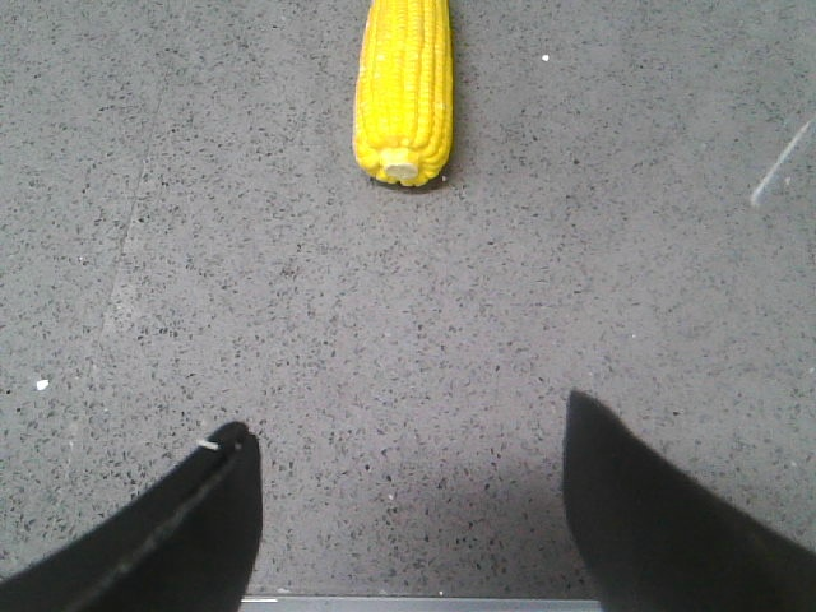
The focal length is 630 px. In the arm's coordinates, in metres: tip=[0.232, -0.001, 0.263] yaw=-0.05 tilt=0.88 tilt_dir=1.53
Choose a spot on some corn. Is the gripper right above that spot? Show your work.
Corn: pixel (403, 105)
Where the gripper would land: (422, 566)
Offset right in the picture ~ -0.004 m
Offset up in the picture ~ 0.204 m
Picture right, in the arm's axes = (cos(yaw), sin(yaw)) = (cos(-0.05), sin(-0.05)) = (0.999, -0.050)
Picture up, in the arm's axes = (-sin(yaw), cos(yaw)) = (0.050, 0.999)
Move = offset right * picture right + offset up * picture up = -0.004 * (0.999, -0.050) + 0.204 * (0.050, 0.999) = (0.006, 0.204) m
Target = tip + move = (0.232, -0.001) + (0.006, 0.204) = (0.238, 0.203) m
Distance to move = sqrt(0.006**2 + 0.204**2) = 0.204 m
Lined up (within 0.02 m)? 0.204 >= 0.02, so no
